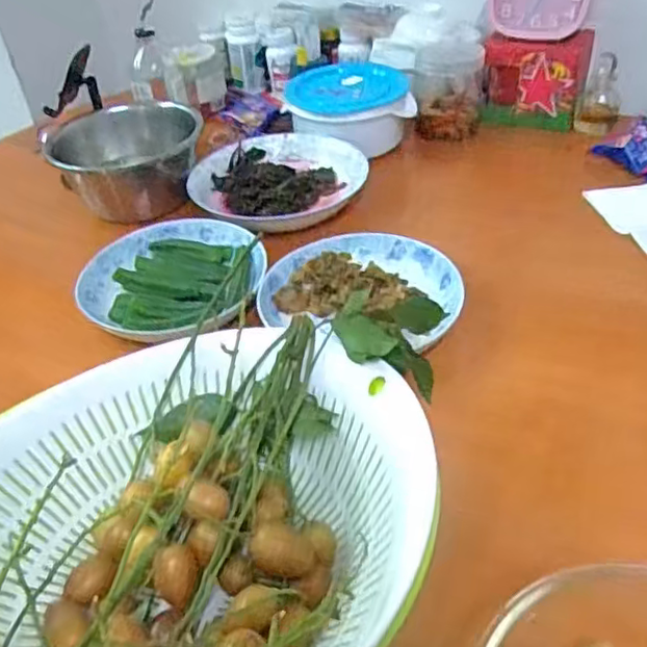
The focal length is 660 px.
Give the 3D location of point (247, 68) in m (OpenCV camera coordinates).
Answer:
(-0.120, -0.401, 1.032)

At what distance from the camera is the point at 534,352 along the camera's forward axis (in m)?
0.55

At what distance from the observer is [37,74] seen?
1180mm

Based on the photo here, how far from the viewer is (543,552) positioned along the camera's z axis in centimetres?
40.4

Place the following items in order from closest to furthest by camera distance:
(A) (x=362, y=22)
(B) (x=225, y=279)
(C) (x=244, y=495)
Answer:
(C) (x=244, y=495), (B) (x=225, y=279), (A) (x=362, y=22)

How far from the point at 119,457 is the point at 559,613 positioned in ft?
0.93

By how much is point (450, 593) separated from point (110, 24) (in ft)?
3.97

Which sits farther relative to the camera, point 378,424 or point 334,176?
point 334,176

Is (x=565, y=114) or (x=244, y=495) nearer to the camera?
(x=244, y=495)

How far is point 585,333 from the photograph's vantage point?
0.57 m

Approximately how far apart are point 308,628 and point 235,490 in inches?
3.18

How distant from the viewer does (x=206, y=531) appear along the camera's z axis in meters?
0.36

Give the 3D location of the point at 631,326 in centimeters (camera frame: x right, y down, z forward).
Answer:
(26.6, 0.2, 57.1)

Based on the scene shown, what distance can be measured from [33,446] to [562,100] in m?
0.73

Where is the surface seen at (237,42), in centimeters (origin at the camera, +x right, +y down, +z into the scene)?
(-13.3, -43.6, 102.0)

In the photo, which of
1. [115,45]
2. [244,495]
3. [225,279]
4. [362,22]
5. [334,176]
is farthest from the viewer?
[115,45]

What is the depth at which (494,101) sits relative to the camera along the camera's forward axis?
0.88 metres

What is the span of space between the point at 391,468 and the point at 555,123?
662 millimetres

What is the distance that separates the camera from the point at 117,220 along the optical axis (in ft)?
2.56

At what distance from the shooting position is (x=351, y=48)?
3.235 feet

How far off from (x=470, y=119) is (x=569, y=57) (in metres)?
0.14

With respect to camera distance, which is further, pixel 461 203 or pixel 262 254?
pixel 461 203

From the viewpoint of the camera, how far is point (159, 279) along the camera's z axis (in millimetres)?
592
